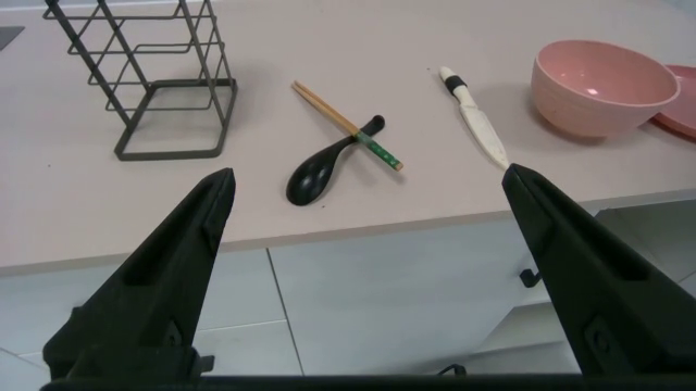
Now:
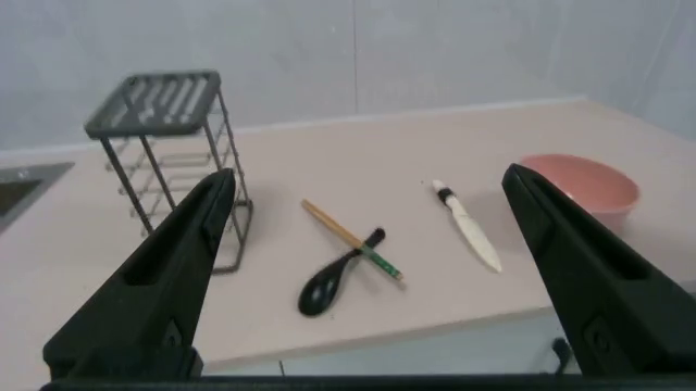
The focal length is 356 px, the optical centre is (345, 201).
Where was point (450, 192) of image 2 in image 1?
[460, 82]
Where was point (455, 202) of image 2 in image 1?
[463, 92]
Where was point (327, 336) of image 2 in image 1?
[318, 224]
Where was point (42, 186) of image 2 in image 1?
out of view
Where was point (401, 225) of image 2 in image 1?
[403, 113]
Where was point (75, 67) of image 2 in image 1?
out of view
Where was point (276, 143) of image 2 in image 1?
[263, 16]
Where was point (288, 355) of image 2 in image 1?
[276, 243]
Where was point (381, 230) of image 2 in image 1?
[380, 118]
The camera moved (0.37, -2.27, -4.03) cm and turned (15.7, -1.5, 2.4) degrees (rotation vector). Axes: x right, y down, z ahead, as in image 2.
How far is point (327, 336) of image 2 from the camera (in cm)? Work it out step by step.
Same point in image 1: (318, 224)
Lens distortion: small
Corrected for the turn = (318, 224) rotated by (-15.7, 1.5, -2.4) degrees = (329, 327)
Disparity in y = 327 - 336 = -9 px, too small to triangulate
Depth ≈ 36.0 cm
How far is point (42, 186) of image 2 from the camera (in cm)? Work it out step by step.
Same point in image 1: out of view, so can't triangulate
Depth ≈ 67.1 cm
